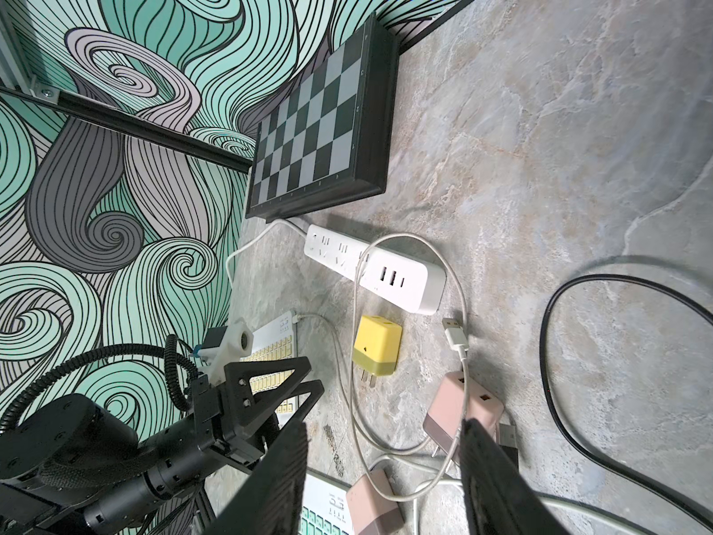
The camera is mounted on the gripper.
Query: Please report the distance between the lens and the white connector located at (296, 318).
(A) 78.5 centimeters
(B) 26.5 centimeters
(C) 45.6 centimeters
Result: (C) 45.6 centimeters
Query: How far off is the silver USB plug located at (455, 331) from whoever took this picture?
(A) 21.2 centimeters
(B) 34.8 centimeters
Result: (A) 21.2 centimeters
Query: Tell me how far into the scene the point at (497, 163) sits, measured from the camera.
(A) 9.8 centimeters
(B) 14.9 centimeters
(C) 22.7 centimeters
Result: (C) 22.7 centimeters
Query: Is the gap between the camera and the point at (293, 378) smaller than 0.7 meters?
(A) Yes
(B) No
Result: (A) Yes
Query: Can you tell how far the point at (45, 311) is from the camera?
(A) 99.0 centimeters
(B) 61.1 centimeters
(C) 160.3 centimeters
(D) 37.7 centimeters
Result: (B) 61.1 centimeters
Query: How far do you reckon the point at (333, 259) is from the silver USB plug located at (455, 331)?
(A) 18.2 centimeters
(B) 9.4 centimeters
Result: (A) 18.2 centimeters
